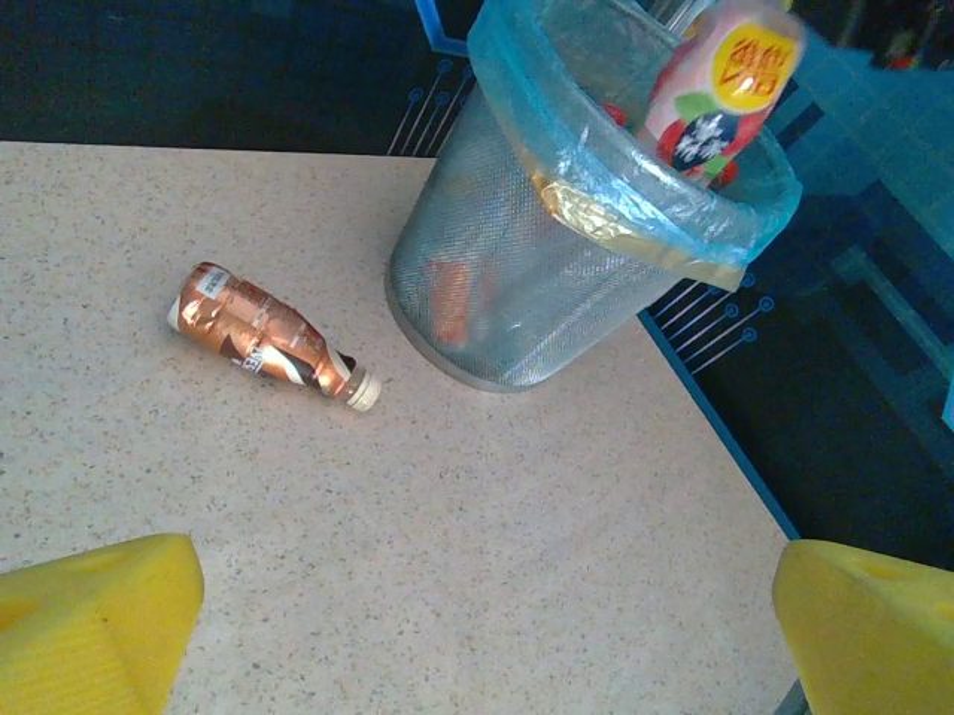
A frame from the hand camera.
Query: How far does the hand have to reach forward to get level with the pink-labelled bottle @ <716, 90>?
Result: About 283mm along the axis.
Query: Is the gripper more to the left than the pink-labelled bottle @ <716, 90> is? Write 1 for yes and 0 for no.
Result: 1
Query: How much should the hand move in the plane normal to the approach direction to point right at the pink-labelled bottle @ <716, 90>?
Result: It's 125mm to the right and 60mm up.
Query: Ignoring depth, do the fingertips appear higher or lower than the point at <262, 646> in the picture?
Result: The fingertips are higher in the picture.
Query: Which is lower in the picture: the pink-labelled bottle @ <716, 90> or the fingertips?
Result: The fingertips are lower in the picture.
